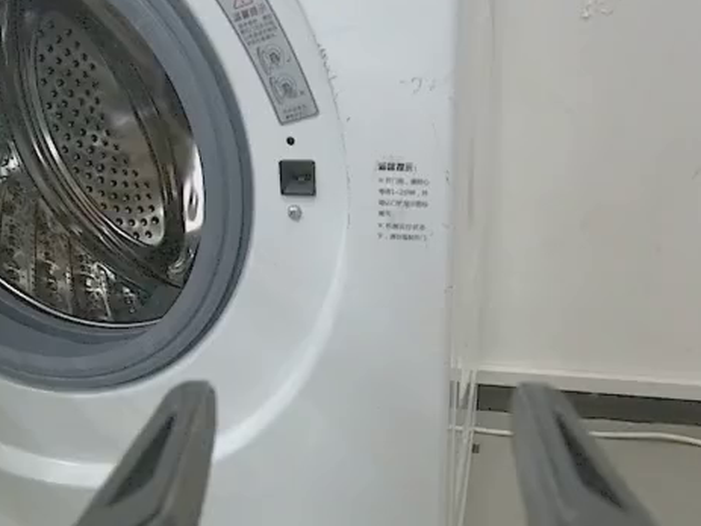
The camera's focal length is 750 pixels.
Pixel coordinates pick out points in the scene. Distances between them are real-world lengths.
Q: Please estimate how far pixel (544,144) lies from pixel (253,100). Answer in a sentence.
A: Going straight from pixel (544,144) to pixel (253,100) covers 21.9in.
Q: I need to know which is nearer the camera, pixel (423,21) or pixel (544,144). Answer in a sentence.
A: In the comparison between pixel (423,21) and pixel (544,144), the closer to the camera is pixel (423,21).
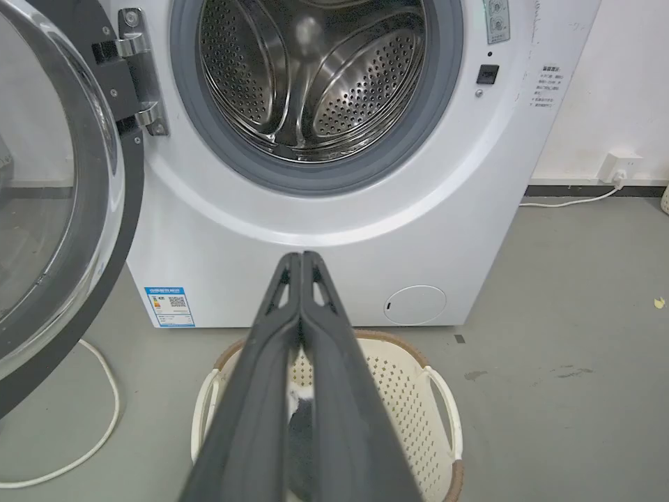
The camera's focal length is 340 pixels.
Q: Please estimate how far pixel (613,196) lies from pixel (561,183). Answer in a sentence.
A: Going straight from pixel (613,196) to pixel (561,183) covers 8.7in.
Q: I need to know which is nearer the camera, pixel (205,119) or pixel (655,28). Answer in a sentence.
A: In the comparison between pixel (205,119) and pixel (655,28), the closer to the camera is pixel (205,119).
